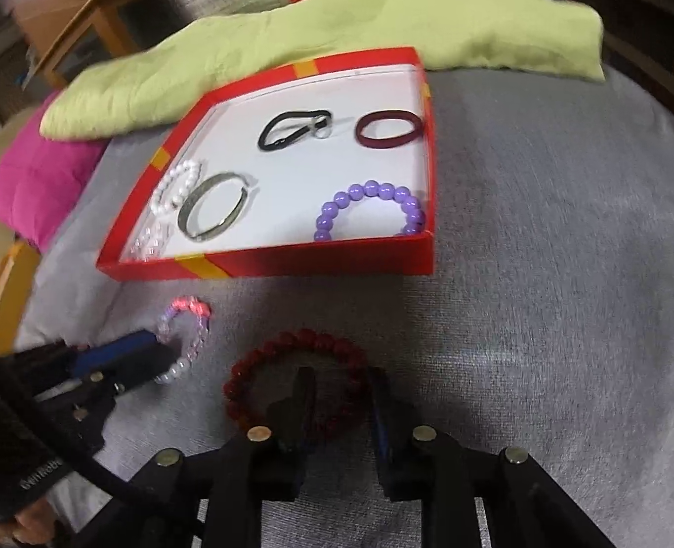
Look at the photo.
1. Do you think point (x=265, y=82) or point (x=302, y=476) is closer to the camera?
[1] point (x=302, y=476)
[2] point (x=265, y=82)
1
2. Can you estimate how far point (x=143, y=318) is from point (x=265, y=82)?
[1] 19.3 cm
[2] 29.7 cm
2
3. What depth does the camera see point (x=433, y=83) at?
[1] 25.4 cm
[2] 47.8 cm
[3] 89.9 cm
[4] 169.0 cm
1
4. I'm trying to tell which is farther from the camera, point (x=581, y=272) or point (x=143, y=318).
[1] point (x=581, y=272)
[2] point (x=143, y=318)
2
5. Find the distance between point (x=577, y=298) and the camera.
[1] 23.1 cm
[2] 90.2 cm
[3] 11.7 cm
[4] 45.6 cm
3
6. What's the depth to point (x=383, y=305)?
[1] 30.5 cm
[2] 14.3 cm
2
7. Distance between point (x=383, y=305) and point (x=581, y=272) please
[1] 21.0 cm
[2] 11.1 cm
2
